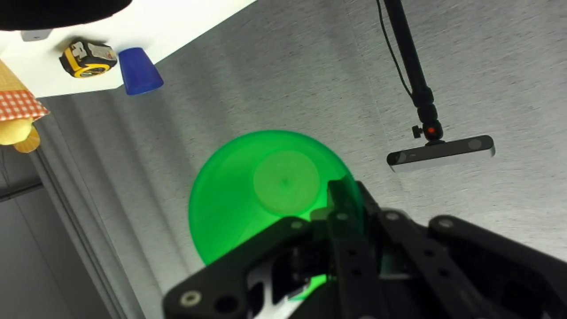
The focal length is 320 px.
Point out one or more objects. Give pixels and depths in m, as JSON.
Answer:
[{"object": "green cup", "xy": [234, 208], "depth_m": 0.193}]

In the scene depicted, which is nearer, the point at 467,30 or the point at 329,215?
the point at 329,215

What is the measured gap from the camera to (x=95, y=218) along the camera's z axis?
160.0cm

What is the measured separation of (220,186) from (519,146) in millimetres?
937

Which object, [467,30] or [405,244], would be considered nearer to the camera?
[405,244]

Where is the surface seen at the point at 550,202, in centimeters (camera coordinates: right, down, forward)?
(71.0, 11.3, 86.9)

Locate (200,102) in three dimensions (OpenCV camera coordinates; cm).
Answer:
(-30.5, -20.9, 117.5)

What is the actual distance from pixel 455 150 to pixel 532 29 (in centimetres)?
48.5

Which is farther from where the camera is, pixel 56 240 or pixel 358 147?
pixel 56 240

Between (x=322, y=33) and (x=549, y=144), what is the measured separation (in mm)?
663

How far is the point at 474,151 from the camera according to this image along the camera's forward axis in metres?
0.522

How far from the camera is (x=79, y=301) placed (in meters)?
1.681

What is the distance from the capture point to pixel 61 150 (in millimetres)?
1524

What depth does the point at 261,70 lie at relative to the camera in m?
1.050

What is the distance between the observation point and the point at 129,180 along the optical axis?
4.723 feet

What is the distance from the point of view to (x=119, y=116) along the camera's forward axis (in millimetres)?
1327

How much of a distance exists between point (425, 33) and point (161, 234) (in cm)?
130.7

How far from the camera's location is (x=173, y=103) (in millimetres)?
1215
